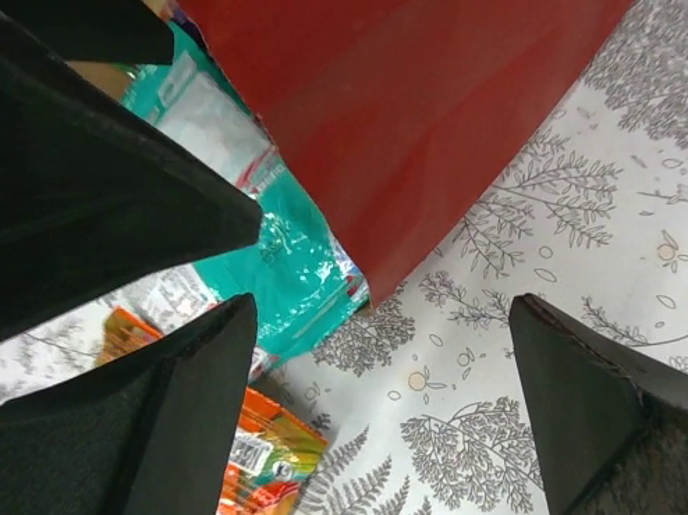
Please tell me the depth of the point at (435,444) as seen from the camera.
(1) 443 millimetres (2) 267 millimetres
2
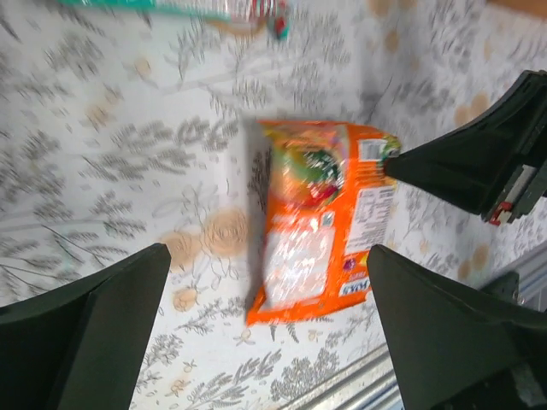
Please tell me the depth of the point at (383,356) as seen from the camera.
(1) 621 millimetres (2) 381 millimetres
2
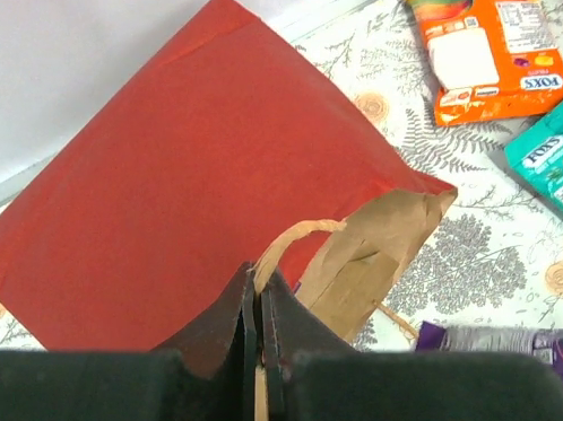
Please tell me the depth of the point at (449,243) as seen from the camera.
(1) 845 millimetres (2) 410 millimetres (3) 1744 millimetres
2
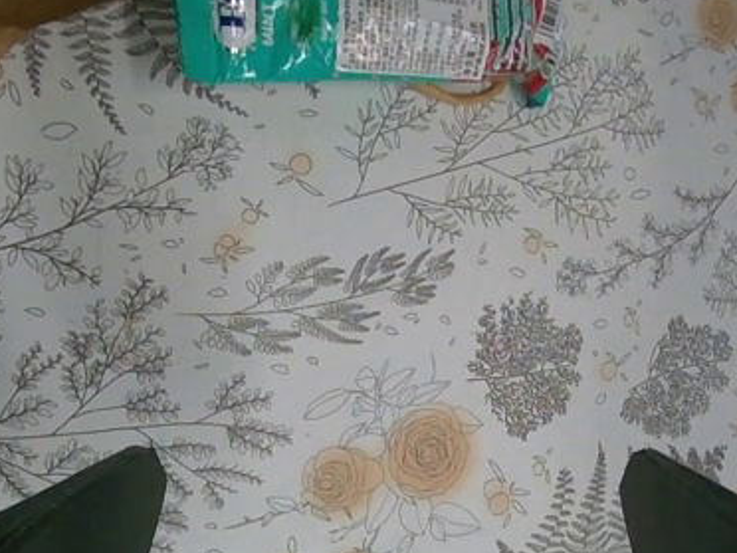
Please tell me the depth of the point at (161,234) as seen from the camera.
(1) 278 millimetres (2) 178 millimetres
1
